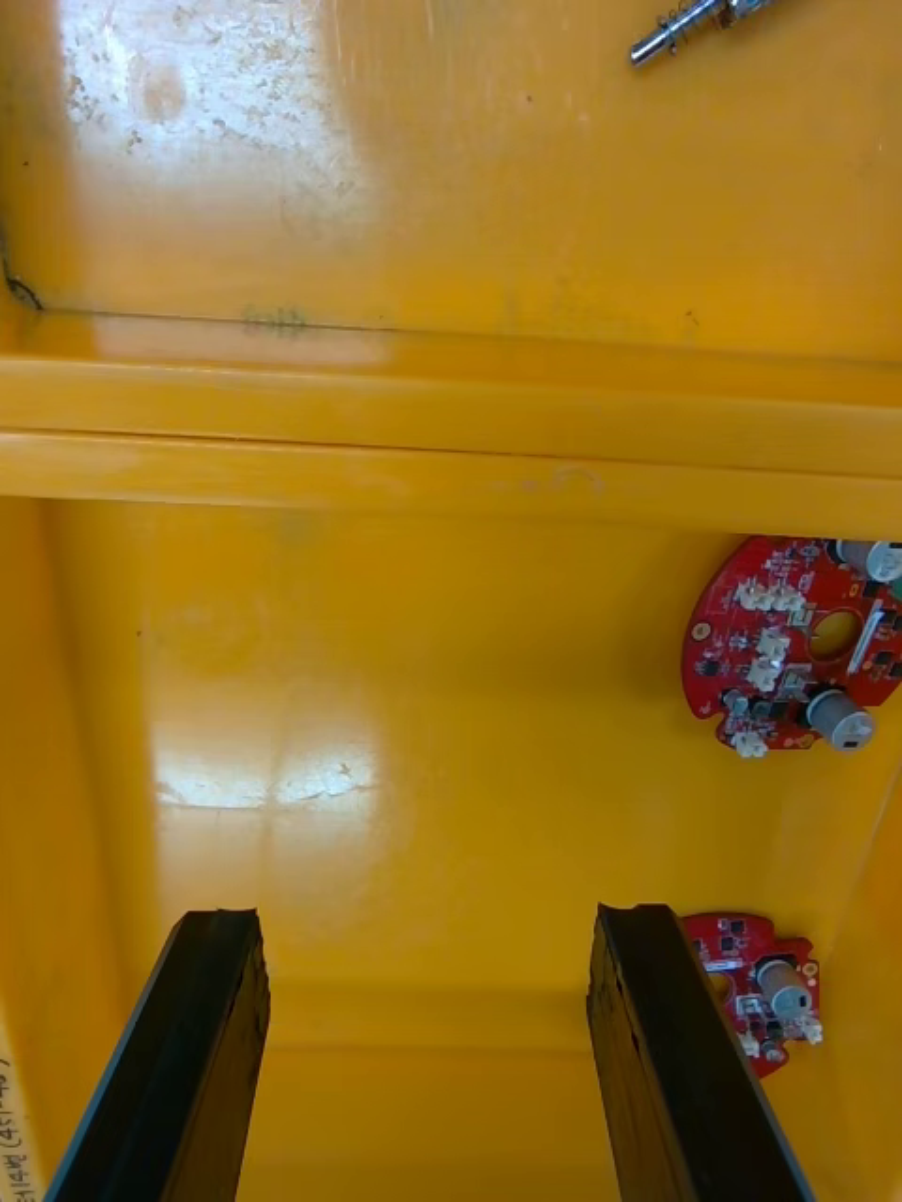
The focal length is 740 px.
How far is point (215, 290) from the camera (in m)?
0.208
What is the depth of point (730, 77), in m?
0.190
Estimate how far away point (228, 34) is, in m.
0.185
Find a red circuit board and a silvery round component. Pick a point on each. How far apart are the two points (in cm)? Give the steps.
Red circuit board: pixel (722, 645), depth ≈ 23.7 cm
Silvery round component: pixel (835, 716), depth ≈ 24.2 cm
Offset across the image ≈ 4.6 cm
Depth offset = 24.2 - 23.7 = 0.5 cm
Total distance = √(offset across the image² + depth offset²) = √(4.6² + 0.5²) = 4.6 cm
